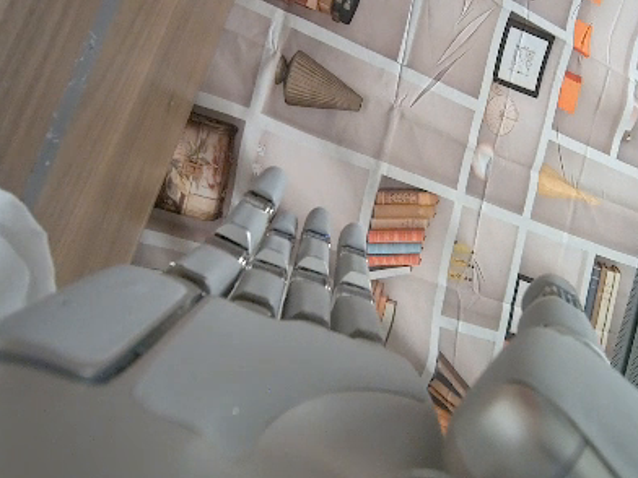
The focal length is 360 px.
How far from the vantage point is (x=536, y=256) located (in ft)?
2.040

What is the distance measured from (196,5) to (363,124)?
26.6 centimetres

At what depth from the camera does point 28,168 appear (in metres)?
0.243

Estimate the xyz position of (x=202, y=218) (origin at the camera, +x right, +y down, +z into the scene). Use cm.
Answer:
(-15.9, -2.6, 52.8)

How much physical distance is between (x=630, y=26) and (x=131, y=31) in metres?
0.829

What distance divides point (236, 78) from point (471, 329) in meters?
0.524

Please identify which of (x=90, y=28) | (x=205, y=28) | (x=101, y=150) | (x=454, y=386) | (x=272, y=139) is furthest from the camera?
(x=454, y=386)

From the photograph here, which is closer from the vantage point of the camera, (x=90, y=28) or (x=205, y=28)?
(x=90, y=28)

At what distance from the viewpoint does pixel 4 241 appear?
17.7cm

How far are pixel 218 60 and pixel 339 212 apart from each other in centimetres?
25.9

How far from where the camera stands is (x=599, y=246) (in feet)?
2.107

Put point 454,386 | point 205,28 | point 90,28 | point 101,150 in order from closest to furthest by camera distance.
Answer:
point 90,28 → point 101,150 → point 205,28 → point 454,386

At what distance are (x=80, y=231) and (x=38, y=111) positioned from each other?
0.127m

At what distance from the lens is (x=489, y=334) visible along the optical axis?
0.615 meters

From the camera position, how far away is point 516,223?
61.2cm

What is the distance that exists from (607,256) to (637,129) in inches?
9.19

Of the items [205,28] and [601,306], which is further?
[601,306]

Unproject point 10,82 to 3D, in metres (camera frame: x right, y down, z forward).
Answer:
(-0.159, -0.076, 0.207)

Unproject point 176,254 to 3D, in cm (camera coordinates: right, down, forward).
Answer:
(-19.4, 2.0, 52.8)

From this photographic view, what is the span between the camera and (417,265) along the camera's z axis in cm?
58.7

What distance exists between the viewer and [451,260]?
0.596 meters

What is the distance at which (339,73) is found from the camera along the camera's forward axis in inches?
21.73

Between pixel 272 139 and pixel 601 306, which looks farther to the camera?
pixel 601 306
